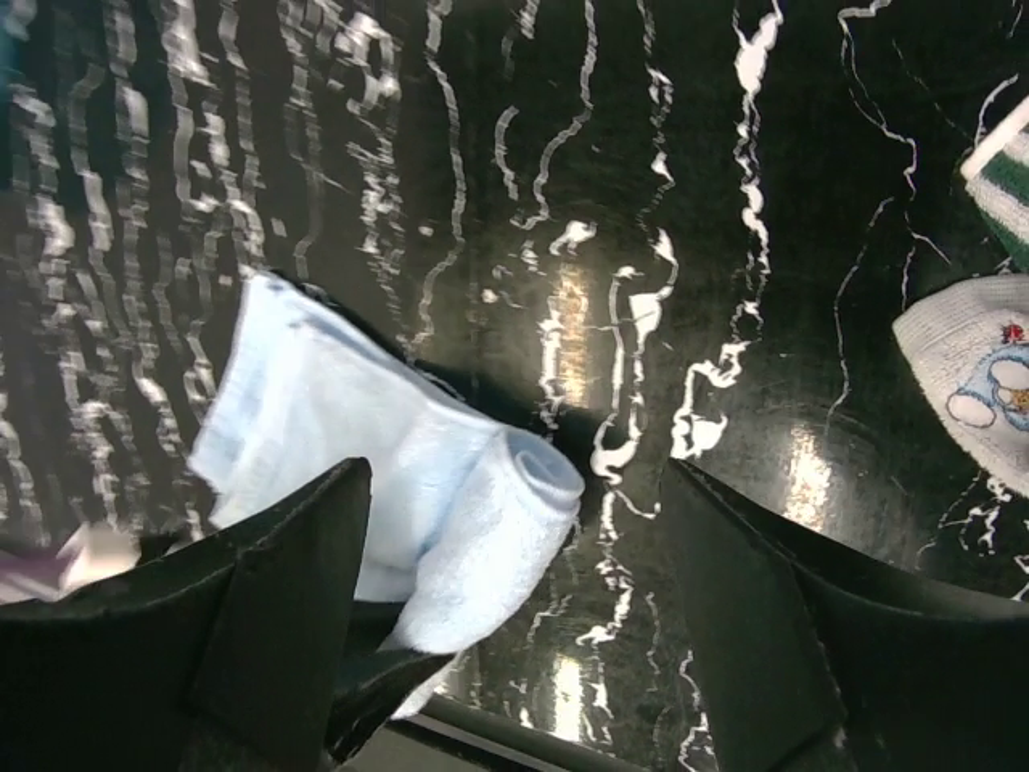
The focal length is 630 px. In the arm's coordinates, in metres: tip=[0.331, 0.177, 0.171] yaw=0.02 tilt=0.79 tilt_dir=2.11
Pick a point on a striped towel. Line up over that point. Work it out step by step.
Striped towel: at (994, 169)
Going straight down, the gripper lands at: (671, 370)
Error right in the picture: about 0.110 m
Error up in the picture: about 0.080 m
Picture right, in the arm's axes = (cos(yaw), sin(yaw)) = (cos(0.02), sin(0.02)) = (1.000, 0.020)
Picture up, in the arm's axes = (-sin(yaw), cos(yaw)) = (-0.020, 1.000)
Move = error right * picture right + error up * picture up = 0.110 * (1.000, 0.020) + 0.080 * (-0.020, 1.000) = (0.108, 0.082) m
New position = tip + move = (0.331, 0.177) + (0.108, 0.082) = (0.439, 0.259) m
Distance to move = sqrt(0.108^2 + 0.082^2) = 0.136 m
Already lined up (within 0.02 m)? 0.136 >= 0.02, so no
